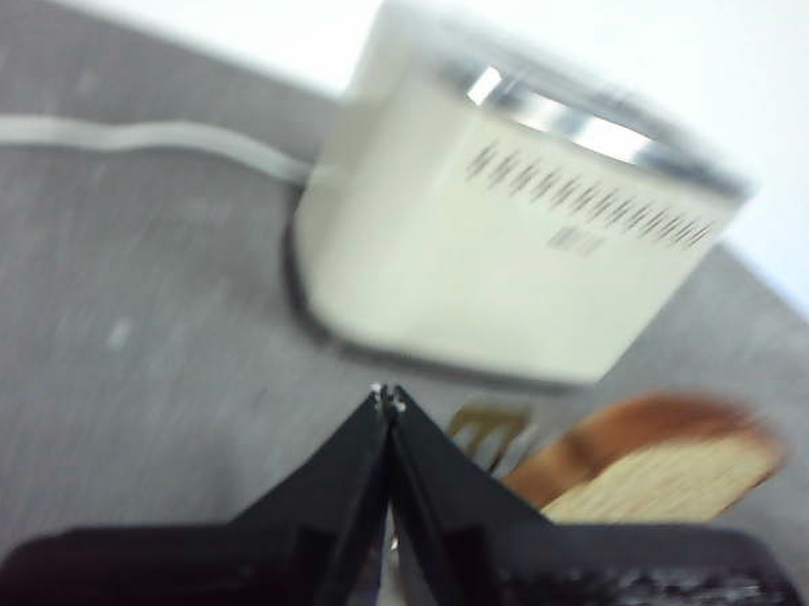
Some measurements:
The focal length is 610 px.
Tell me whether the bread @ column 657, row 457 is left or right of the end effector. For the bread @ column 657, row 457, it's right.
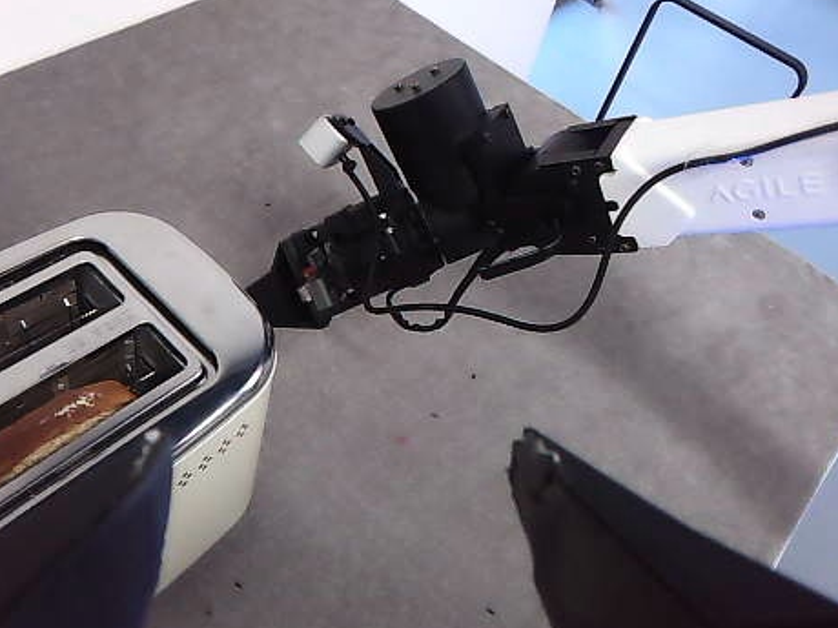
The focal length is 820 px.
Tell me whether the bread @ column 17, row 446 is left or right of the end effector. For the bread @ column 17, row 446, it's left.
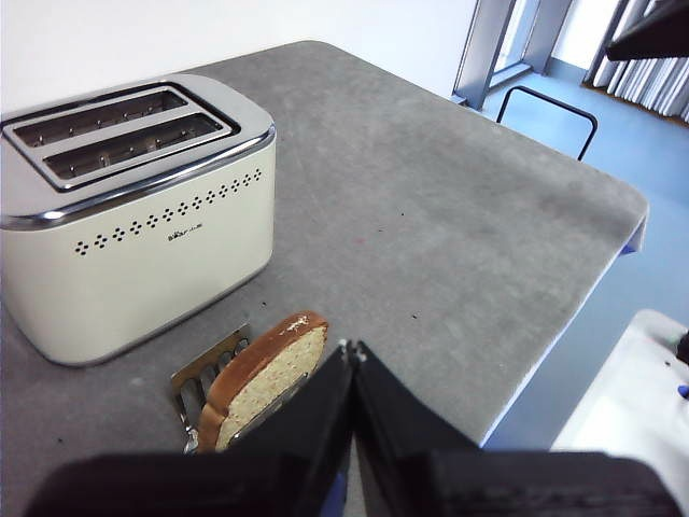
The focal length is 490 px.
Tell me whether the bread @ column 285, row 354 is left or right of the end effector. For the bread @ column 285, row 354, it's left.
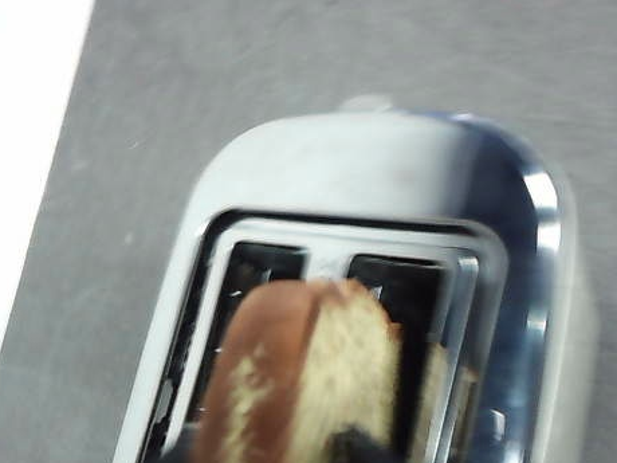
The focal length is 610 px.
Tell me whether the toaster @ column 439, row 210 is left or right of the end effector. For the toaster @ column 439, row 210, it's right.
